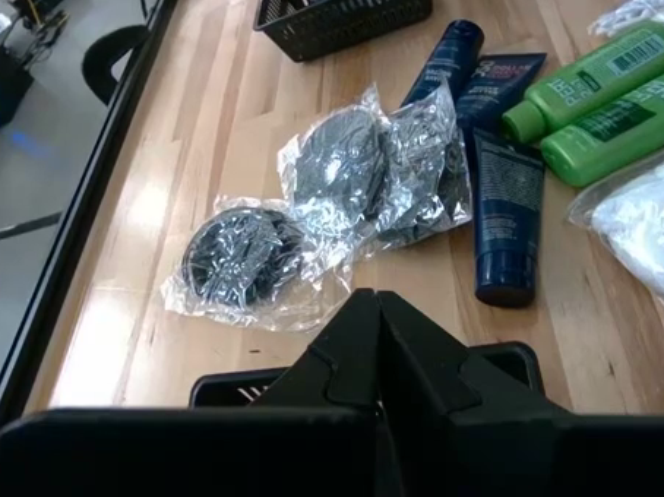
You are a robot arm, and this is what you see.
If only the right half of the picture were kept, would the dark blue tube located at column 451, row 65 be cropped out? no
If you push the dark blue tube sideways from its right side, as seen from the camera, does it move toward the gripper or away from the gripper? toward the gripper
